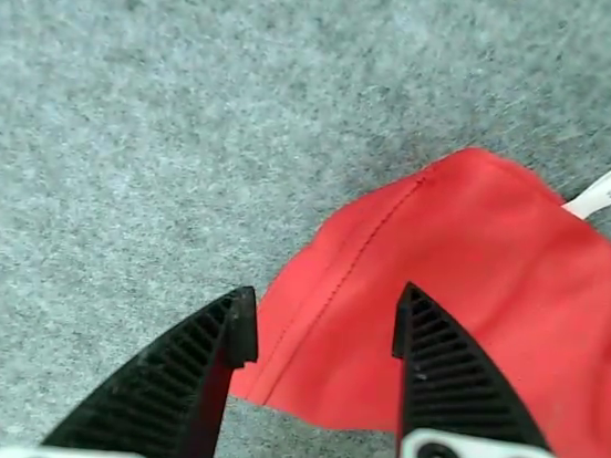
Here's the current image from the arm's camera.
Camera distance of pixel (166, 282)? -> I'd estimate 17.9 centimeters.
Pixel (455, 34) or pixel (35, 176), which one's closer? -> Pixel (455, 34), I think.
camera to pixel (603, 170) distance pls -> The depth is 15.7 centimeters.
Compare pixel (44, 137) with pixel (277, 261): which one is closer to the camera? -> The closer one is pixel (44, 137).
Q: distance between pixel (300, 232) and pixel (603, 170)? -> Close to 9.4 centimeters.
